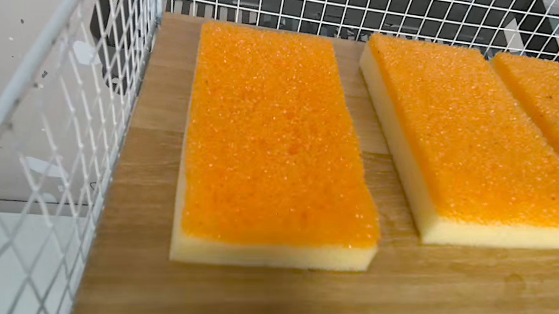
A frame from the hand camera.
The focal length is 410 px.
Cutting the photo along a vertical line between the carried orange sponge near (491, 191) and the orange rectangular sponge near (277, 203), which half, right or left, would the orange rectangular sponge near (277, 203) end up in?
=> Left
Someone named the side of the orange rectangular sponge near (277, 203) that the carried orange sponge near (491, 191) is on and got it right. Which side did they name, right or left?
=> Right
